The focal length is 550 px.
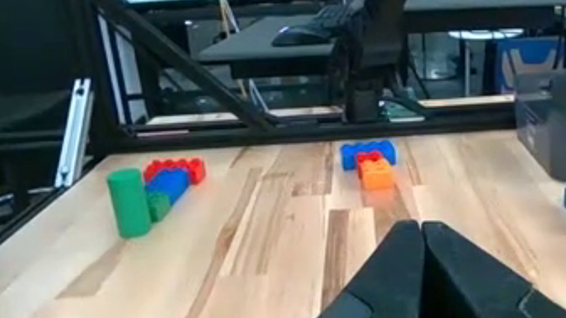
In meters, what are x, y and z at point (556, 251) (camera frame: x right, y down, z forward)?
(0.228, 0.078, 0.430)

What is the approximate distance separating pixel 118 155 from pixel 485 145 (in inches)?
19.57

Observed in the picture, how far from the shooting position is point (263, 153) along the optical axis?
74.2cm

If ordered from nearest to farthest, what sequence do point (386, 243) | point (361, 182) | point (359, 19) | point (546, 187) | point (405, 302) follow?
point (405, 302) → point (386, 243) → point (546, 187) → point (361, 182) → point (359, 19)

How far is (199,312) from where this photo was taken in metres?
0.421

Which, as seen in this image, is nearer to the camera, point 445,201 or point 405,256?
point 405,256

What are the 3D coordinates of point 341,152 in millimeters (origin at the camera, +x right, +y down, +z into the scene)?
(73, -8, 671)

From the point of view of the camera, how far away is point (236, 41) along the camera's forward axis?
1327mm

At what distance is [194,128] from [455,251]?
758 millimetres

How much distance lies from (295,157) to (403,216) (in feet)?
0.728

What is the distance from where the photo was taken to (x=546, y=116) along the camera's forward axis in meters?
0.570

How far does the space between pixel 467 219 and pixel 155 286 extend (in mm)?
280

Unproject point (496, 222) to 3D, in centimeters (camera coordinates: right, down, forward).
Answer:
(19.8, 6.0, 48.7)

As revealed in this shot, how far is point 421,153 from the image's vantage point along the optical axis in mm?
678

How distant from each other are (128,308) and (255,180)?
24.8 centimetres

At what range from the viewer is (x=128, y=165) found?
0.755 m

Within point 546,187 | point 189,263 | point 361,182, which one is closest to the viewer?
point 189,263

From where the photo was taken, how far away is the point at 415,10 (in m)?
1.051

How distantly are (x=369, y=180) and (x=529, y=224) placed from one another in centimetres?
17.8

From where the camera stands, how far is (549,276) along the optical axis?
1.308ft

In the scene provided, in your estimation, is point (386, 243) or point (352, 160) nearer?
point (386, 243)

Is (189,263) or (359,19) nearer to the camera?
(189,263)

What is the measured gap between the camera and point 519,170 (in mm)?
591
